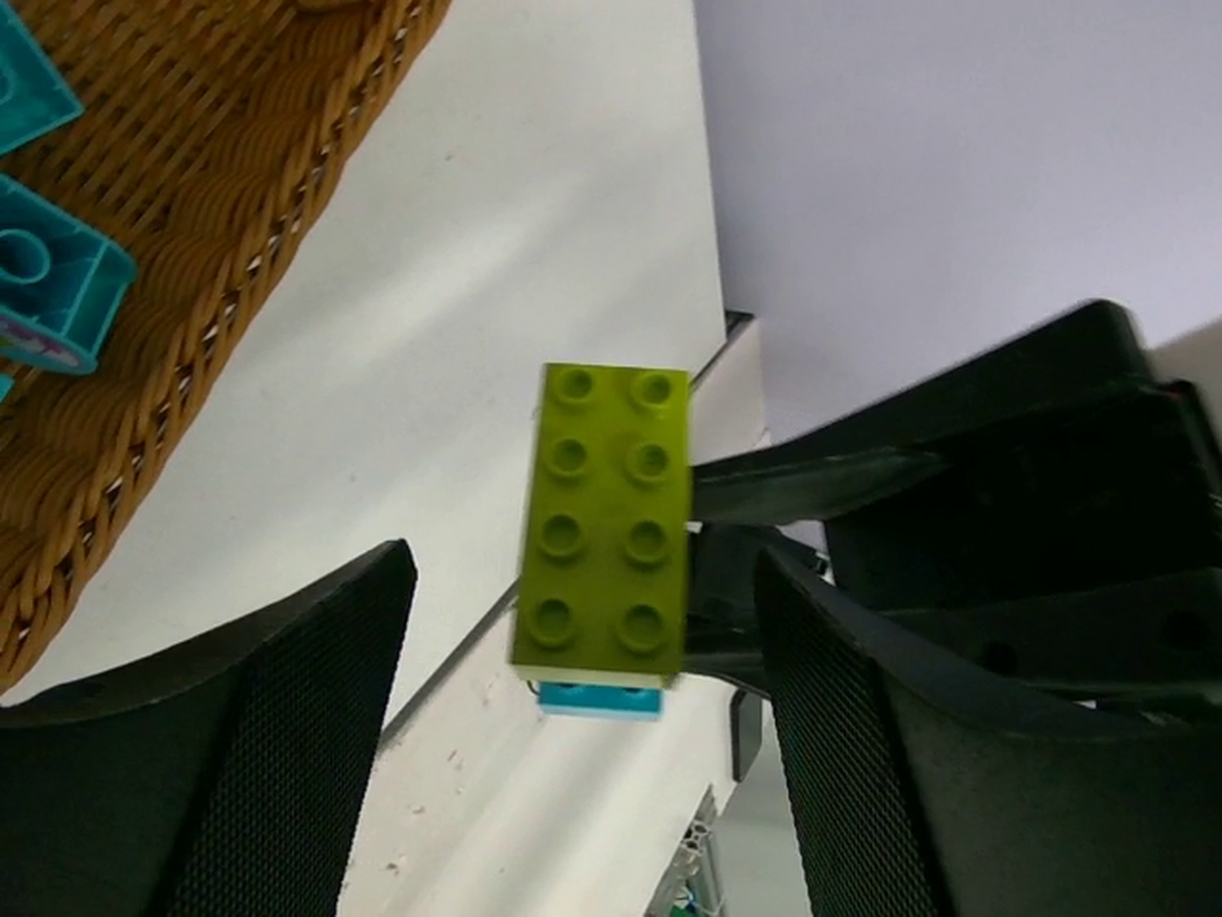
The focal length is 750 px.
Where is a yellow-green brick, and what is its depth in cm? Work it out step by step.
Location: (604, 554)
Endpoints: (595, 683), (615, 367)
Apparent span = √((615 - 595)² + (683 - 367)²) = 317 px
Actual span ≈ 6.5 cm
Depth = focal length × actual span / apparent span = 750 × 6.5 / 317 = 15.4 cm
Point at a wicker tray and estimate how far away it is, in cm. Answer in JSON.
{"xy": [214, 138], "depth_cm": 25.7}
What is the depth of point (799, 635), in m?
0.11
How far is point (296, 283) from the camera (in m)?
0.31
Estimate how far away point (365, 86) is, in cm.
24.6
